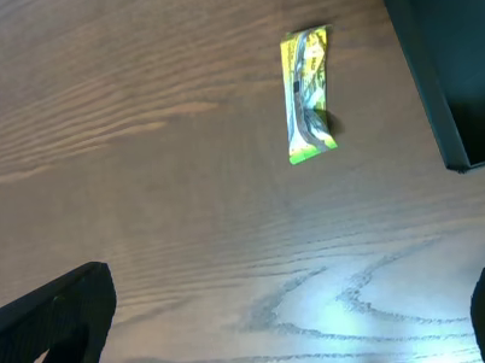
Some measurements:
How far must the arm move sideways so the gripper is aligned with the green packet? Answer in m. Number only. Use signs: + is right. 0.015
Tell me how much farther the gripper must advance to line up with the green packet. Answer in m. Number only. 0.264
